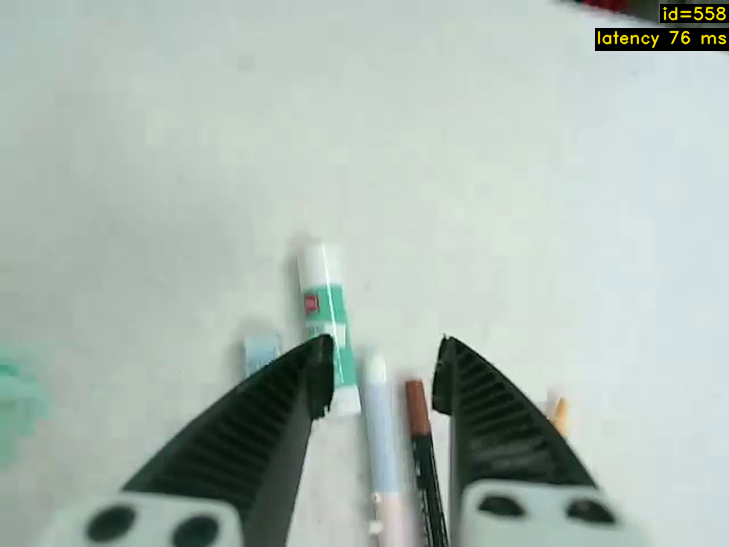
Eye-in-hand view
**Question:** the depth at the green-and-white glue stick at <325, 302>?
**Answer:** 0.28 m.

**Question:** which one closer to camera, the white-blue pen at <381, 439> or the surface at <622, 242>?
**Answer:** The white-blue pen at <381, 439>.

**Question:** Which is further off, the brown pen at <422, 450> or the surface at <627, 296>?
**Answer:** The surface at <627, 296>.

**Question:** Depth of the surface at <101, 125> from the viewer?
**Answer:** 0.29 m.

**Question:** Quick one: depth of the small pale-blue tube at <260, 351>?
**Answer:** 0.27 m.

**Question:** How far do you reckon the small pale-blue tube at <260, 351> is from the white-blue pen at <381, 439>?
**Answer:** 0.08 m.

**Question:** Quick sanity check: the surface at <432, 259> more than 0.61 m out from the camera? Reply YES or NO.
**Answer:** NO.

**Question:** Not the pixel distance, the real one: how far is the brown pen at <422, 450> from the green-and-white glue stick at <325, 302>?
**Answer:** 0.10 m.

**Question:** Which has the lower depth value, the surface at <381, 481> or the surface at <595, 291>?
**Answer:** The surface at <381, 481>.

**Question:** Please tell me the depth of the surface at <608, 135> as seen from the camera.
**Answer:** 0.35 m.

